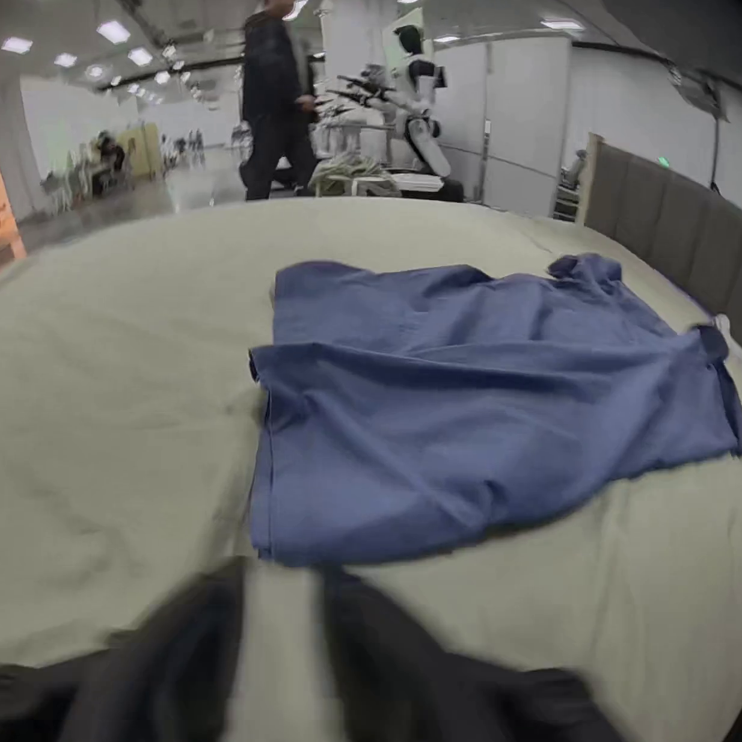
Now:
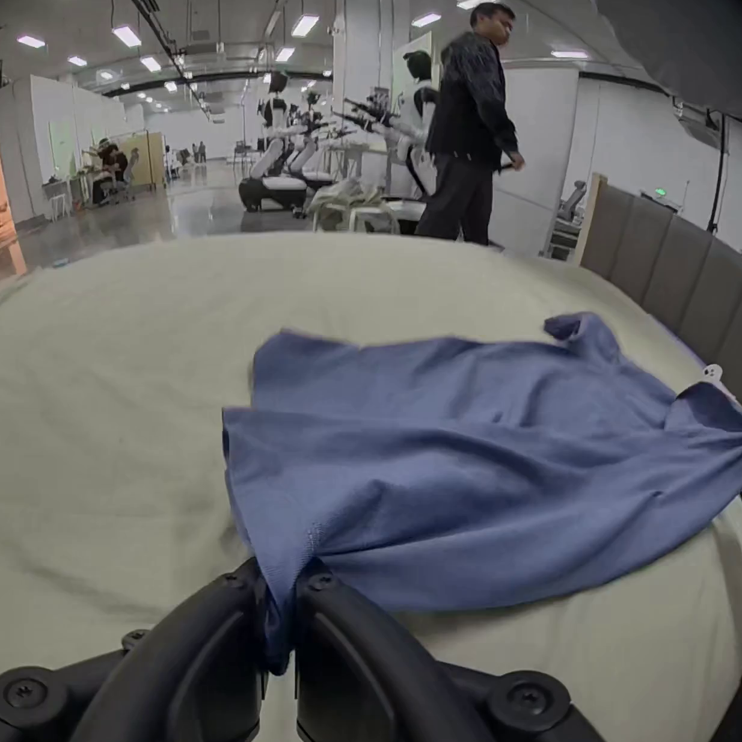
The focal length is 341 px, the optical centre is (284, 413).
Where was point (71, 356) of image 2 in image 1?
[84, 308]
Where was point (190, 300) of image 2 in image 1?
[201, 253]
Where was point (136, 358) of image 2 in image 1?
[150, 302]
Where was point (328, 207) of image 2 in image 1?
[330, 178]
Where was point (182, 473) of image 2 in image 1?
[203, 390]
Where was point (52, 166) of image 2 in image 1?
[48, 164]
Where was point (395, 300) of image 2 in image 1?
[406, 245]
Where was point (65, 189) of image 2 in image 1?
[63, 184]
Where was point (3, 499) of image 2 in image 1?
[14, 437]
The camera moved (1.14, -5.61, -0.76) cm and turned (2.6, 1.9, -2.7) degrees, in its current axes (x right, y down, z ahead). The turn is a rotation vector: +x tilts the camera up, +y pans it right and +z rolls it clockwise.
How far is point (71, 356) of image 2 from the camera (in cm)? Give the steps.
Match in image 1: (84, 308)
Lens distortion: too large to triangulate
Estimated depth ~ 38.8 cm
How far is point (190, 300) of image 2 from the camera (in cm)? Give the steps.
Match in image 1: (201, 253)
Lens distortion: too large to triangulate
Estimated depth ~ 49.1 cm
